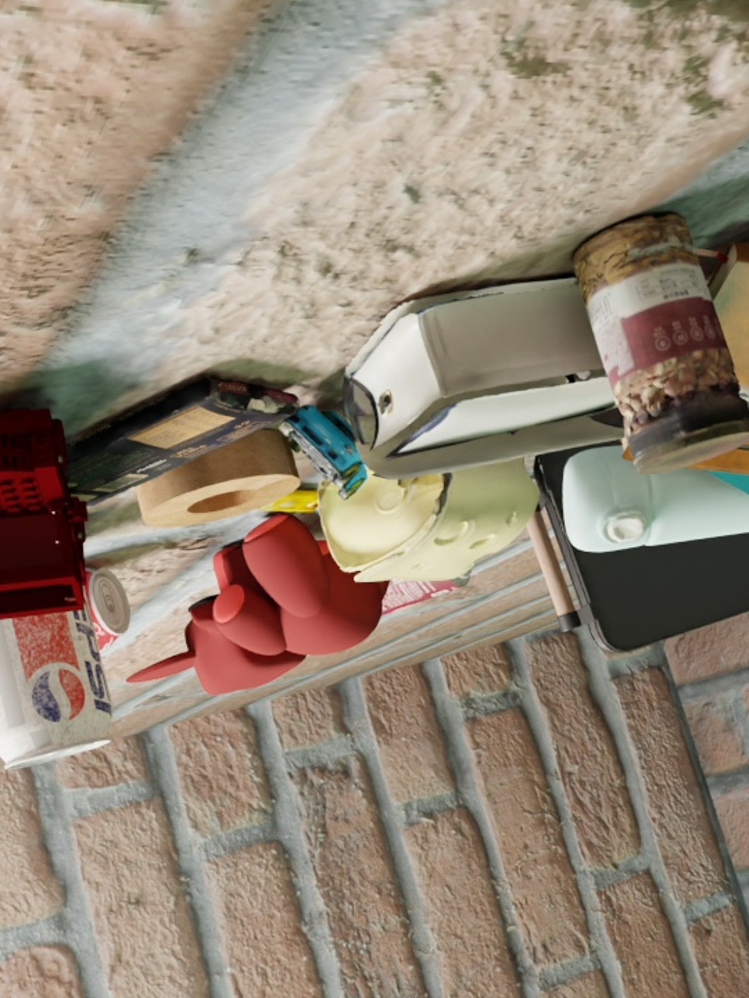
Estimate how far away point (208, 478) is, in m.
0.732
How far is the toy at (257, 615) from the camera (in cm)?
101.5
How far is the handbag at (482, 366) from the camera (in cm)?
66.9
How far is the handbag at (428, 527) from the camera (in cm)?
87.5
